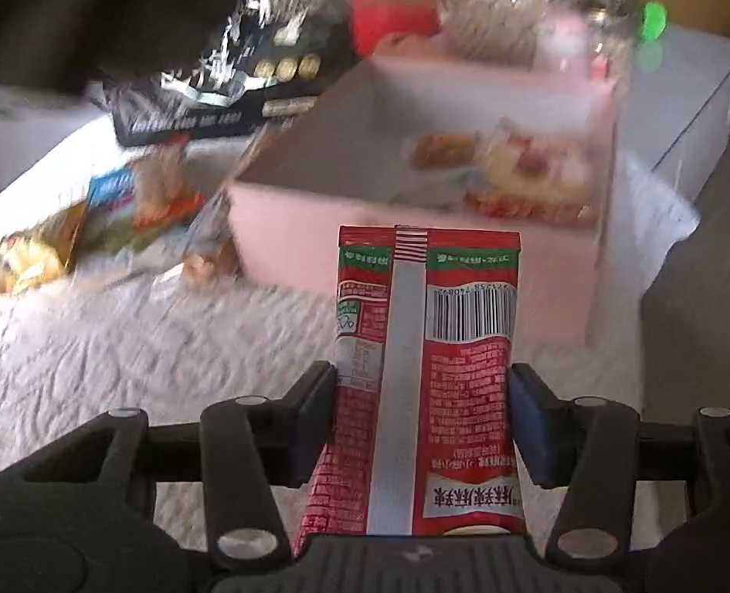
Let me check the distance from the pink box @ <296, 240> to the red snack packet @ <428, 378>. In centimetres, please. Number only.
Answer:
19.4
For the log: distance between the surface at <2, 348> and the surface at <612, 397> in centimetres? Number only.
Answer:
36.1
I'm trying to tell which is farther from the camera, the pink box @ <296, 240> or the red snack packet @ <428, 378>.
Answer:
pink box
